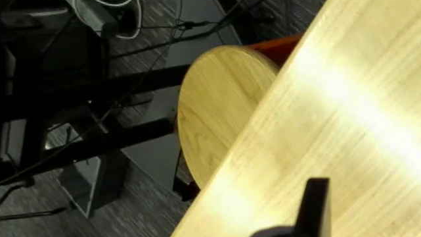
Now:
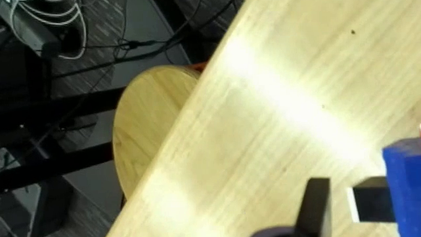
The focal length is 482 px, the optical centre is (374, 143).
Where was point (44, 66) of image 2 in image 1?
[102, 46]
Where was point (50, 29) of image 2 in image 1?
[109, 11]
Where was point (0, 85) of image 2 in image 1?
[65, 64]
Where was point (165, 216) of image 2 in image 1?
[253, 177]
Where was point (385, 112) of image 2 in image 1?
out of view
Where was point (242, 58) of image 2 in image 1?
[329, 40]
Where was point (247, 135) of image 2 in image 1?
[330, 107]
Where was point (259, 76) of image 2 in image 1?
[343, 56]
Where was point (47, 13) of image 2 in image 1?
out of view
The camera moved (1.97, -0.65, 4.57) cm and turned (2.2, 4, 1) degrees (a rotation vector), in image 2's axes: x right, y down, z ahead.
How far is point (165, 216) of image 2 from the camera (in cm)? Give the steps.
In image 1: (253, 177)
Lens distortion: small
Corrected for the turn = (253, 177) rotated by (-2.2, -4, -1) degrees = (217, 199)
Disparity in x = 217 - 165 = 52 px
Pixels from centre = 217 - 374 = -157 px
Depth = (focal length * move right - pixels from centre * move ahead) / disparity = (482 * 1.97 - (-157) * 4.57) / 52 = (949.54 - (-717.49)) / 52 = 1667.03 / 52 = 32.1 cm
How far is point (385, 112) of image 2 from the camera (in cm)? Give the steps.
In image 1: out of view, so can't triangulate
Depth by eye ≈ 22.6 cm
